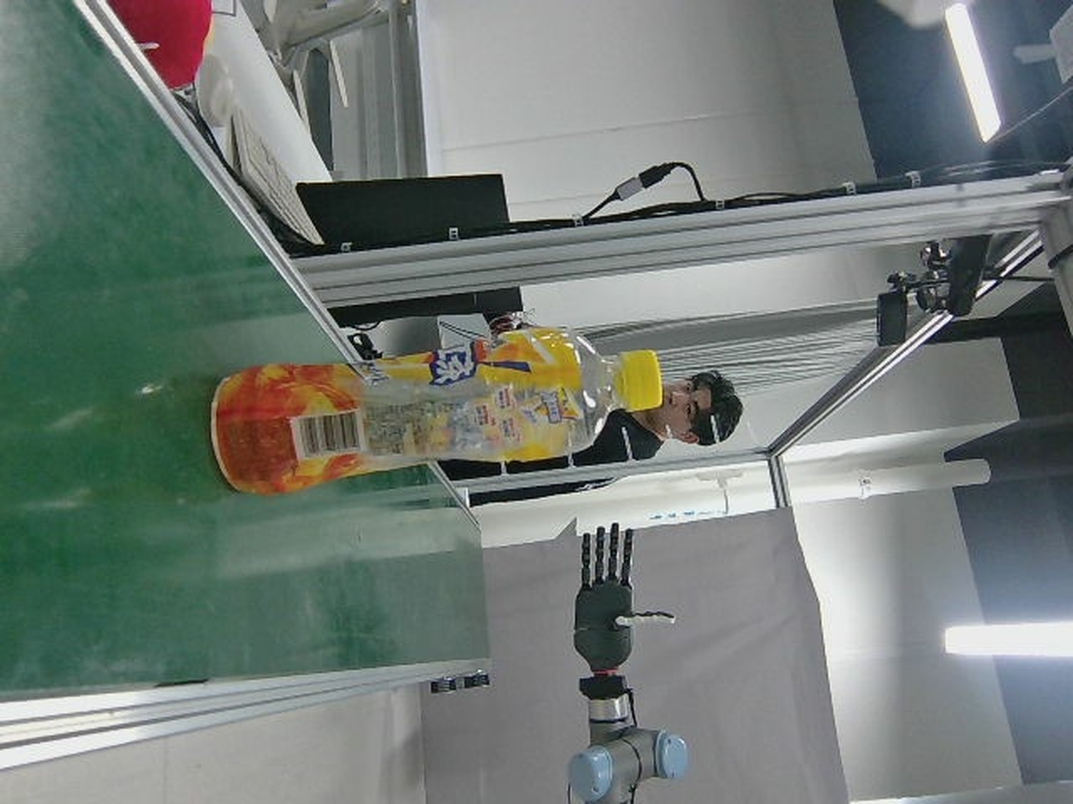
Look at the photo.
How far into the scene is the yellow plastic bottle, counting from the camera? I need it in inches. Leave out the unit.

14.5

